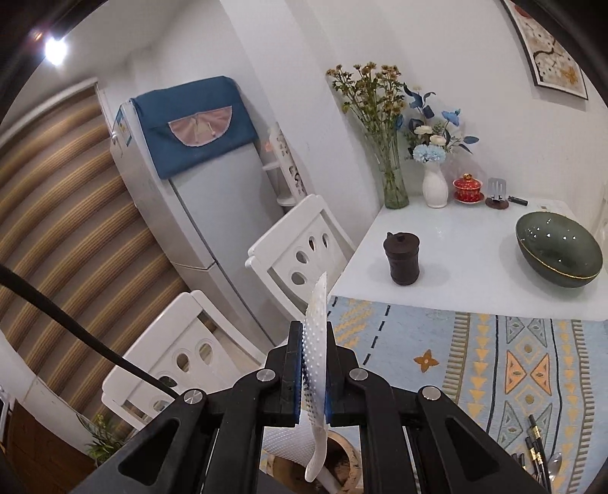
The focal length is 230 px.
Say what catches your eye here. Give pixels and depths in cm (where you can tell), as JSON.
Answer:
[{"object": "brown holder", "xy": [342, 461]}, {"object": "white tabletop", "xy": [456, 266], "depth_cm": 47.2}, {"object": "dark lidded jar", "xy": [401, 260], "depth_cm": 45.4}, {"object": "metal spoon", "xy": [556, 465]}, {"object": "fridge", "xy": [125, 131], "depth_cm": 59.4}, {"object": "light blue patterned mat", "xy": [494, 364], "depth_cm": 26.1}]

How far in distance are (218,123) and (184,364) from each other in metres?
0.935

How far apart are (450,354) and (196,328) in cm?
52.0

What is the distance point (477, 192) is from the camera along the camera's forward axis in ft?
1.975

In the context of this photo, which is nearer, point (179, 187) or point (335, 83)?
point (335, 83)

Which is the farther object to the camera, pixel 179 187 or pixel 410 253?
pixel 179 187

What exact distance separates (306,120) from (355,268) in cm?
51.7

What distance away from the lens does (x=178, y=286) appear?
1.370m

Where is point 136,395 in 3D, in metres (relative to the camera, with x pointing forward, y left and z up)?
(0.356, 0.366, -0.275)

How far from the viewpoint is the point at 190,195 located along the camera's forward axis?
815 mm

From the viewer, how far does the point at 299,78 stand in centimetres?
57.1

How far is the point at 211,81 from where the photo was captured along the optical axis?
29.73 inches

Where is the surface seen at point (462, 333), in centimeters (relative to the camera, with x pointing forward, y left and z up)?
(33.7, -28.0, -11.5)

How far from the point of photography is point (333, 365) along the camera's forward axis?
87mm

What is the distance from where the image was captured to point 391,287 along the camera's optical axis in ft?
1.652

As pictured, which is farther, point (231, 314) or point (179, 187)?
point (231, 314)

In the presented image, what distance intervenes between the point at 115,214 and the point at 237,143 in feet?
2.803

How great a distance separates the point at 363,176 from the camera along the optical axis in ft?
2.390
